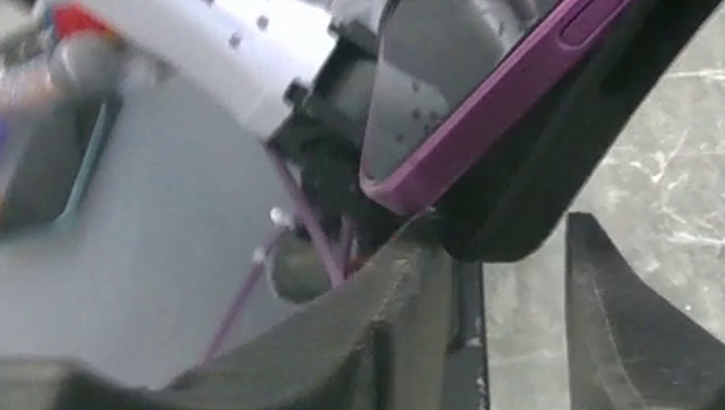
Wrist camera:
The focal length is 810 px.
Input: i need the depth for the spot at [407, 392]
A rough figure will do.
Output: 0.10 m
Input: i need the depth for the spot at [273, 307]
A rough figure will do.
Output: 0.56 m
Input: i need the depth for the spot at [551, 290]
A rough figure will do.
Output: 0.47 m
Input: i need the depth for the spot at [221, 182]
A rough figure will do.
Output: 0.66 m
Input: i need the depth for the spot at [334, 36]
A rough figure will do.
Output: 0.44 m
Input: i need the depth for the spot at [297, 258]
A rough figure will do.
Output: 0.56 m
